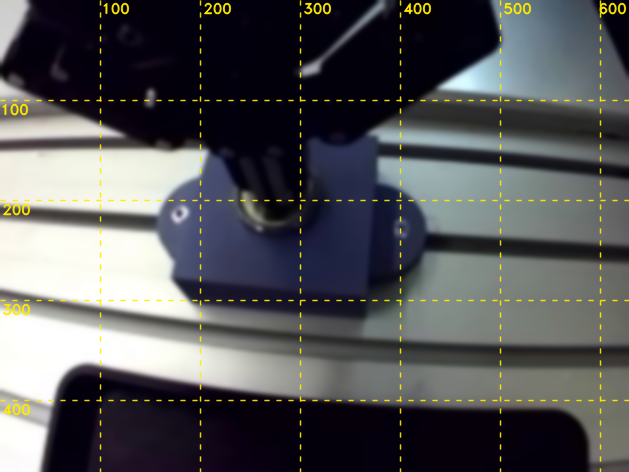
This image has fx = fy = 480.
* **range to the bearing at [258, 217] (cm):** 18.2
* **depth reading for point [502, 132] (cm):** 23.4
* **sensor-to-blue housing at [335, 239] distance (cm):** 18.3
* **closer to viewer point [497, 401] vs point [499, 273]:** point [497, 401]
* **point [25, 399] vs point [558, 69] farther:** point [558, 69]
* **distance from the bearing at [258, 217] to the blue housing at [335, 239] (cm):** 3.1
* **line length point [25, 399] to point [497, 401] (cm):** 20.6
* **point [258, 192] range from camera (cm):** 16.8
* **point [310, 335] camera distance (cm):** 19.0
